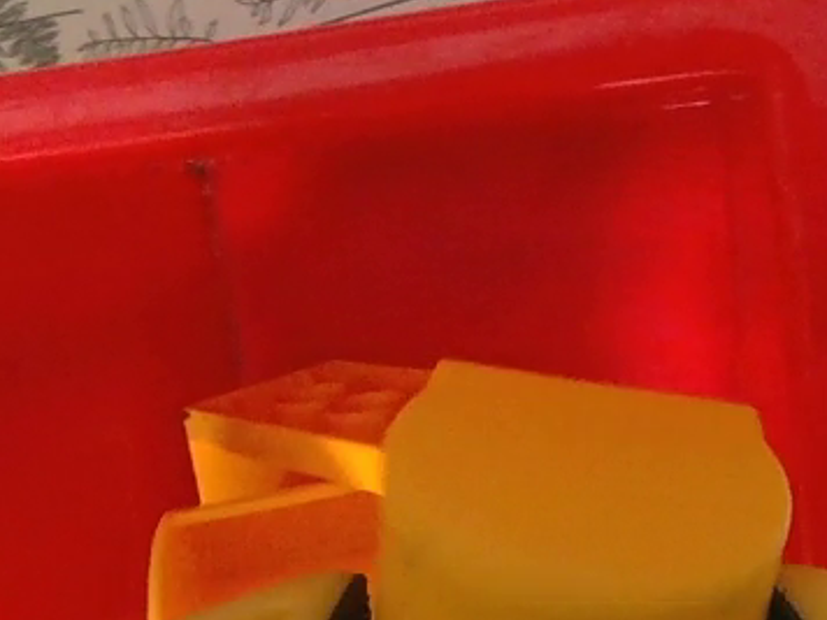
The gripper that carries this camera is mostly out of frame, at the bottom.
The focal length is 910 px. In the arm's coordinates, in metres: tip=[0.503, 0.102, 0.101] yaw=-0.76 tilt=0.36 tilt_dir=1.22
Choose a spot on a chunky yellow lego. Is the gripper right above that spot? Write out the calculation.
Chunky yellow lego: at (574, 502)
Where the gripper would land: (557, 611)
Error right in the image ~ 0.005 m
Error up in the image ~ 0.018 m
Image right, in the arm's axes = (cos(yaw), sin(yaw)) = (cos(-0.76), sin(-0.76)) = (0.725, -0.689)
Image up, in the arm's axes = (-sin(yaw), cos(yaw)) = (0.689, 0.725)
Move = error right * image right + error up * image up = 0.005 * (0.725, -0.689) + 0.018 * (0.689, 0.725) = (0.016, 0.010) m
Target = tip + move = (0.503, 0.102) + (0.016, 0.010) = (0.519, 0.112) m
Length of the move = sqrt(0.016**2 + 0.010**2) = 0.019 m
Lined up (within 0.02 m)? 0.019 < 0.02, so yes
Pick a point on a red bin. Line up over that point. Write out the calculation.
Red bin: at (493, 175)
Where the gripper would land: (557, 611)
Error right in the image ~ -0.021 m
Error up in the image ~ 0.045 m
Image right, in the arm's axes = (cos(yaw), sin(yaw)) = (cos(-0.76), sin(-0.76)) = (0.725, -0.689)
Image up, in the arm's axes = (-sin(yaw), cos(yaw)) = (0.689, 0.725)
Move = error right * image right + error up * image up = -0.021 * (0.725, -0.689) + 0.045 * (0.689, 0.725) = (0.016, 0.047) m
Target = tip + move = (0.503, 0.102) + (0.016, 0.047) = (0.519, 0.149) m
Length of the move = sqrt(0.016**2 + 0.047**2) = 0.050 m
Lined up to begin with (within 0.02 m)? 0.050 >= 0.02, so no
